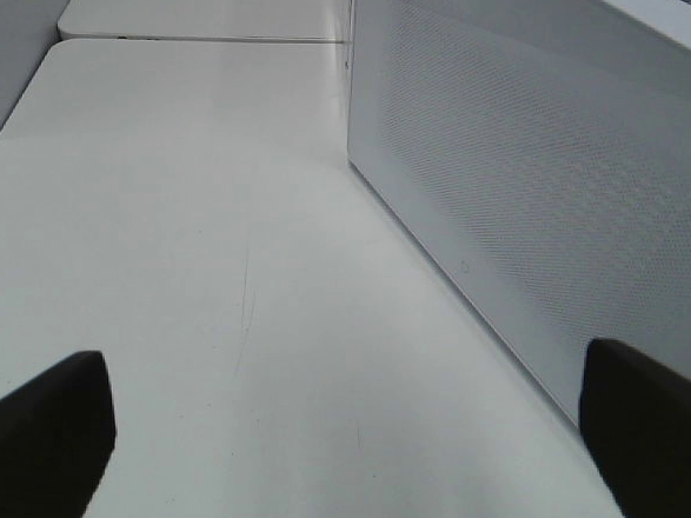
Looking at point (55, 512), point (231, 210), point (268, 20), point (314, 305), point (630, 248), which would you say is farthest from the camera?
point (268, 20)

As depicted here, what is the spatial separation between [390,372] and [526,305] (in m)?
0.10

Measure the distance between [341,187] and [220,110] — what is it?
172 mm

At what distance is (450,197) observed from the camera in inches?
16.34

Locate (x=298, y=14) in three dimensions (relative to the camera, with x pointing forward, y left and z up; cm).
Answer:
(73.3, 6.1, 31.4)

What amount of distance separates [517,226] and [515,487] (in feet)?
0.52

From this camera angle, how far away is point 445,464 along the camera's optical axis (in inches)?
14.75

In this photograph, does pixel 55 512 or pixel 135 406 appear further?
pixel 135 406

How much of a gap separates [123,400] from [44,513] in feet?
1.04

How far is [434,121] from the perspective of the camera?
39.6 centimetres

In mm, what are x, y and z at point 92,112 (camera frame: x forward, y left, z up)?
(593, 260, 151)

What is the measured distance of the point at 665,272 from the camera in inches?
10.77

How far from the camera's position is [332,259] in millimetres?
478

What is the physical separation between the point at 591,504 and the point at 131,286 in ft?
1.15

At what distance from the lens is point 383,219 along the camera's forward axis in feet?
1.67

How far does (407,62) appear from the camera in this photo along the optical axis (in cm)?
39.8

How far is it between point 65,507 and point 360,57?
0.41m

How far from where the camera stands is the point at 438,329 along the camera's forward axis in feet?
1.44

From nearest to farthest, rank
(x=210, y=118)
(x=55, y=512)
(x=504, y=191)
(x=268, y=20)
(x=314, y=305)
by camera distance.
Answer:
(x=55, y=512) < (x=504, y=191) < (x=314, y=305) < (x=210, y=118) < (x=268, y=20)

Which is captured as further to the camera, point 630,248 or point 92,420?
point 630,248

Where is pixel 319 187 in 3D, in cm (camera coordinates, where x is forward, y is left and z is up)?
(53.2, 2.4, 6.6)

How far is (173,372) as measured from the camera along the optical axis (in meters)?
0.41
